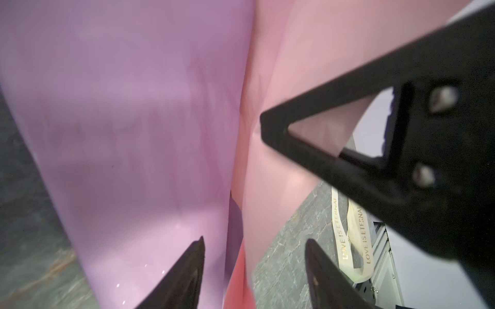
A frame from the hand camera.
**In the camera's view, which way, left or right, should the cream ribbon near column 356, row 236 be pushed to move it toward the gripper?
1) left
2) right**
1

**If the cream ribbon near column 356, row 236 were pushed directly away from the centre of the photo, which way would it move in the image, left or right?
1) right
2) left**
1

